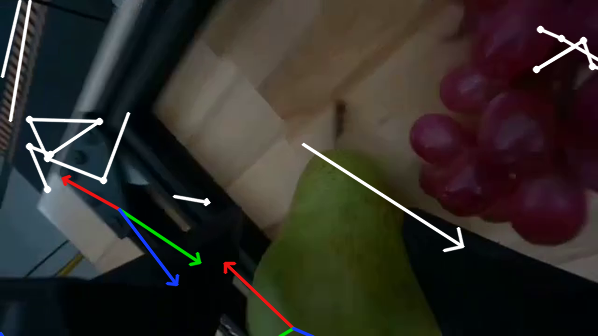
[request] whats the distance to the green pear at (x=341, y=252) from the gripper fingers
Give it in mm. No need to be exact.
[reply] 19 mm
